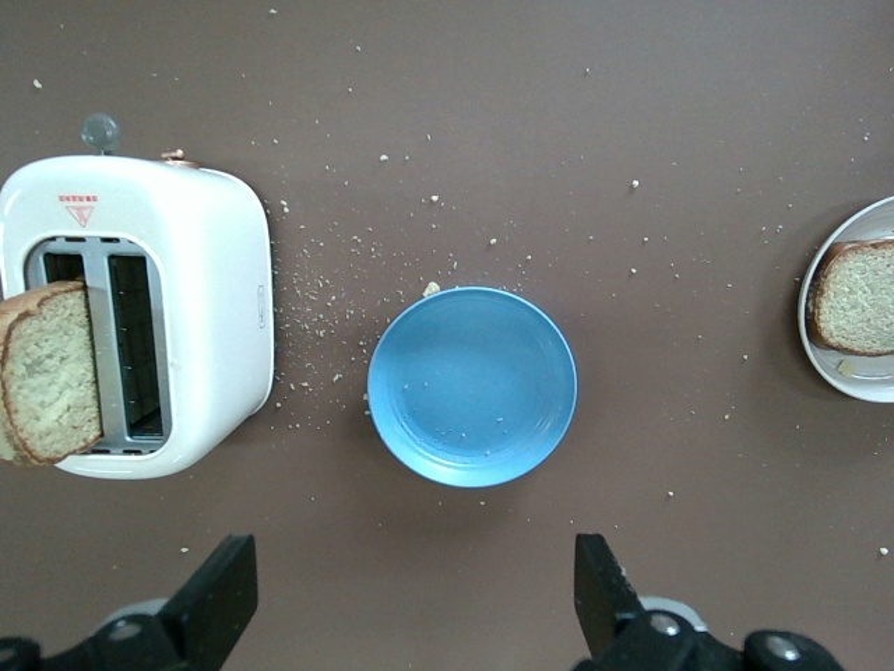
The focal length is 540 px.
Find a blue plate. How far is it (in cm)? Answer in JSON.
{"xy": [472, 387], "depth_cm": 53.1}
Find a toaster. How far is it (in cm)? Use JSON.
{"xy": [210, 280], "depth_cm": 37.4}
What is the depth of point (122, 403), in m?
0.372
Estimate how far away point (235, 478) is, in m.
0.554
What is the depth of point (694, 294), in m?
0.519
